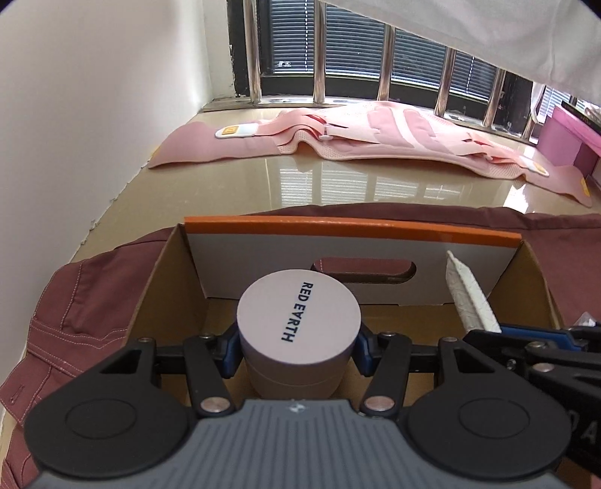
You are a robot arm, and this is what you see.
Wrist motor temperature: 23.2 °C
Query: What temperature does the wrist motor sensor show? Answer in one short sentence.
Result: The wrist motor temperature is 23.2 °C.
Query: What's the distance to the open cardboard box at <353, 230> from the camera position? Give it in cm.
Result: 15.2 cm.
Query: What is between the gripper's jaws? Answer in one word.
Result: jar
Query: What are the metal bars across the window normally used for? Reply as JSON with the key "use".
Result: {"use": "keeping the window secure"}
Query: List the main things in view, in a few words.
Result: Gripper, round jar, open box, pink and maroon cloth, window bars
